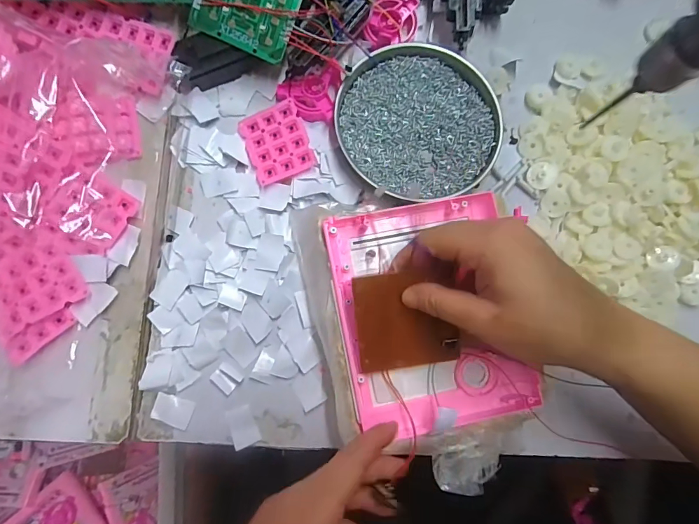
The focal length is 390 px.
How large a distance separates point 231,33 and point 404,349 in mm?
271

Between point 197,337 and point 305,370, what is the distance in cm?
8.9

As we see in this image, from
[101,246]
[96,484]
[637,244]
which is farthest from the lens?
[96,484]

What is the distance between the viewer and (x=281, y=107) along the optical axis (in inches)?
12.81

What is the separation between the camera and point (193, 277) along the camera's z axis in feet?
1.01

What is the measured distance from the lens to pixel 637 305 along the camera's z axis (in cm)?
33.3

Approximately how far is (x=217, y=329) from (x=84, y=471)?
2.110 ft

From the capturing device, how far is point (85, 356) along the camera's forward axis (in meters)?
0.29

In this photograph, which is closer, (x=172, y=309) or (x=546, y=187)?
(x=172, y=309)

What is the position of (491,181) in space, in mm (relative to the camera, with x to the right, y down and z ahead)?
(125, -70, 345)

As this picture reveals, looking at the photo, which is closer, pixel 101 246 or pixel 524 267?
pixel 524 267

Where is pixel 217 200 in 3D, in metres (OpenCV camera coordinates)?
(-0.110, -0.051, 0.326)

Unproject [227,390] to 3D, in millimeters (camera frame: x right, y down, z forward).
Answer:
(-95, 100, 306)

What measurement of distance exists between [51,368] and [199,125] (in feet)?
0.71

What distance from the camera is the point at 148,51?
1.016 feet

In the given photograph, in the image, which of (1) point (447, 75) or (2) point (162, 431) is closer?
(2) point (162, 431)

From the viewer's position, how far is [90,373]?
0.29 metres

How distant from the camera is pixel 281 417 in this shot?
0.31 m

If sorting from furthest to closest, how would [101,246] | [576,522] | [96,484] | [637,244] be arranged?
1. [576,522]
2. [96,484]
3. [637,244]
4. [101,246]

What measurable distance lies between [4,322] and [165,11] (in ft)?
0.89

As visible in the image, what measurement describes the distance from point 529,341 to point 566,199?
0.598ft

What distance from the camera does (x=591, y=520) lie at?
0.84 meters

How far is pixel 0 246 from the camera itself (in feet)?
0.92
